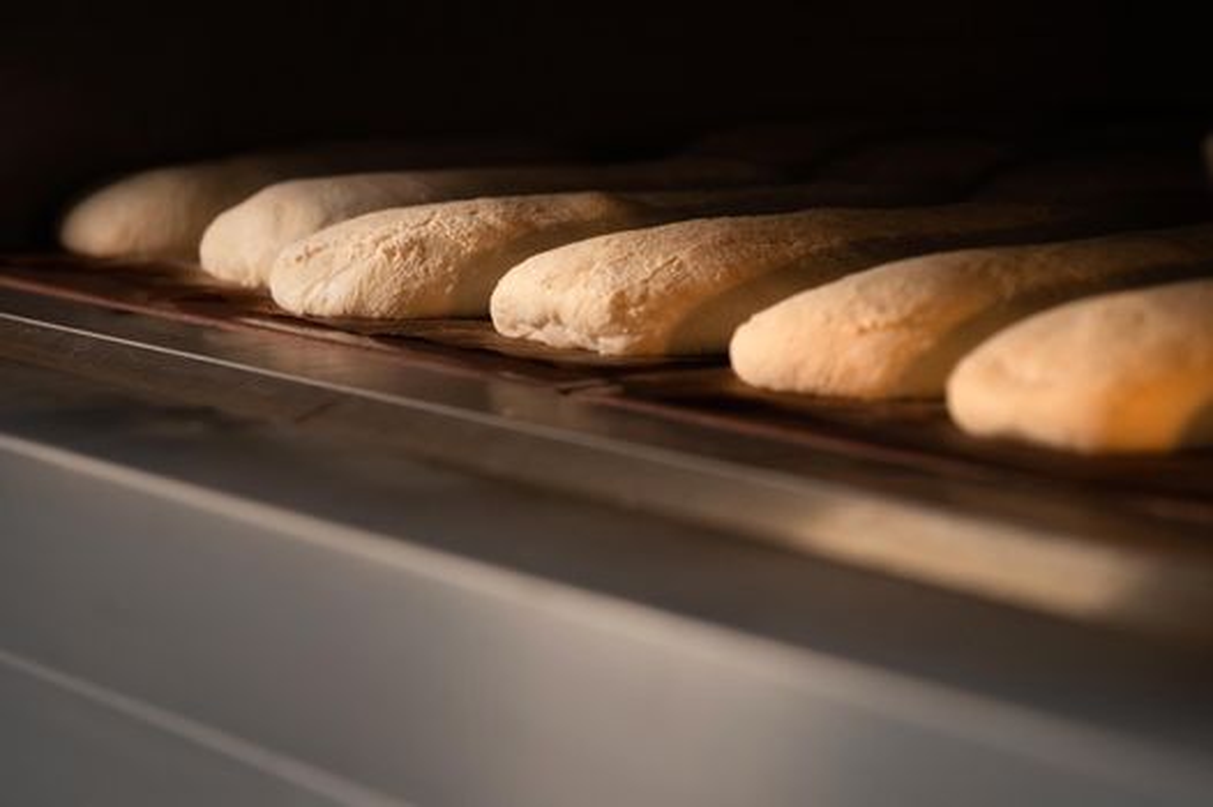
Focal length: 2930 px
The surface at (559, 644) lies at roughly 101.4 cm from the camera.
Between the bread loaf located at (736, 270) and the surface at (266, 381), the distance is 21.6 cm.
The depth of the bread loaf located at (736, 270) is 129.4 cm.
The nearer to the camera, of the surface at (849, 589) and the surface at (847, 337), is the surface at (849, 589).
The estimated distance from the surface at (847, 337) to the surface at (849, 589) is 20.6 cm.
